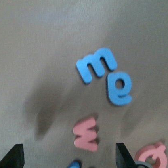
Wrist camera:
Query: depth of point column 78, row 43
(Unit: centimetres) Number only.
Result: 16.0
Query: Can you estimate how far point column 1, row 144 is from the pink letter seen at column 86, row 133 in centimetres? Number only.
Result: 9.7
Query: What's the depth of the pink letter seen at column 86, row 133 in this frame in centimetres? Number only.
Result: 16.5
Query: What's the distance to point column 164, row 96 from the camera position in centimetres? Number only.
Result: 17.0
